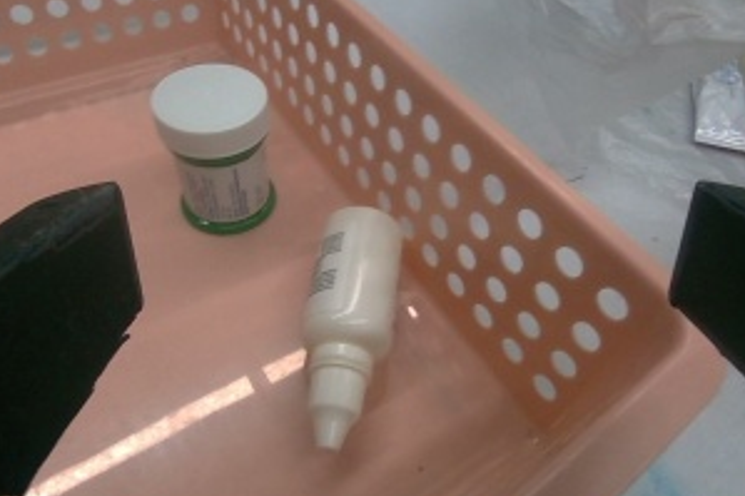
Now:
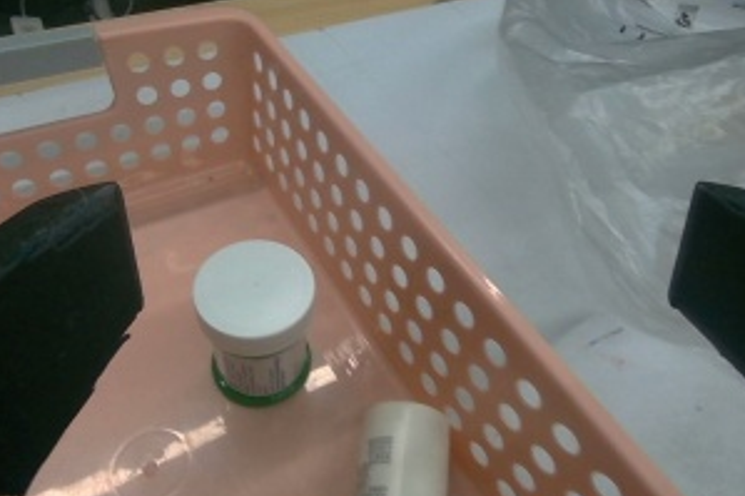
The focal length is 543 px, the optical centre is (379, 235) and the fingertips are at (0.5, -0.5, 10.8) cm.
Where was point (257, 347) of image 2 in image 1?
[216, 146]
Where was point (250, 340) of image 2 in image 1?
[207, 136]
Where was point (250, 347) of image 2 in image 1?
[208, 146]
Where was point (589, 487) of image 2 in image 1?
[553, 269]
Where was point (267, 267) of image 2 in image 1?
[224, 83]
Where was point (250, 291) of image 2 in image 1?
[207, 98]
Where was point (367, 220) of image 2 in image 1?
[337, 63]
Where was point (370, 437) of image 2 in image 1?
[324, 237]
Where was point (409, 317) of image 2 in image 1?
[374, 148]
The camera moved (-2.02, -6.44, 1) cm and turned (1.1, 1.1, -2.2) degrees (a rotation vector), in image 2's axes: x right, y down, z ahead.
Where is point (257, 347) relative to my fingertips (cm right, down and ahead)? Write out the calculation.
Same point in image 1: (216, 146)
Lens distortion: small
Without the rotation = (216, 146) rotated by (-1.1, -1.1, 2.2) degrees = (208, 150)
Parallax in y = 150 - 347 = -197 px
Pixels from centre = 150 - 235 = -85 px
Depth = (focal length * move down - pixels from centre * move ahead) / parallax = (543 * (-6.44) - (-85) * 1) / (-197) = (-3496.92 - (-85)) / (-197) = -3411.92 / (-197) = 17.3 cm
Right of the camera = (x - centre x) * depth / focal length = (257 - 379) * 17.3 / 543 = -3.9 cm
Down from the camera = (y - centre y) * depth / focal length = (347 - 235) * 17.3 / 543 = 3.6 cm
From the fingertips = (right, down, depth) - fingertips = (-3.9, 3.6, 17.3) - (0.5, -0.5, 10.8) = (-4.4, 4.1, 6.5) cm
If I closed now, would that point be between the fingertips? no
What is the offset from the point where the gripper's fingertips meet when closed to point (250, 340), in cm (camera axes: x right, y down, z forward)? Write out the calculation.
Same point in image 1: (207, 136)
Lens distortion: small
Without the rotation = (207, 136) rotated by (-1.1, -1.1, 2.2) degrees = (200, 139)
Parallax in y = 139 - 340 = -201 px
Pixels from centre = 139 - 235 = -96 px
Depth = (focal length * move down - pixels from centre * move ahead) / parallax = (543 * (-6.44) - (-96) * 1) / (-201) = (-3496.92 - (-96)) / (-201) = -3400.92 / (-201) = 16.9 cm
Right of the camera = (x - centre x) * depth / focal length = (250 - 379) * 16.9 / 543 = -4.0 cm
Down from the camera = (y - centre y) * depth / focal length = (340 - 235) * 16.9 / 543 = 3.3 cm
From the fingertips = (right, down, depth) - fingertips = (-4.0, 3.3, 16.9) - (0.5, -0.5, 10.8) = (-4.5, 3.8, 6.1) cm
If I closed now, would that point be between the fingertips? no
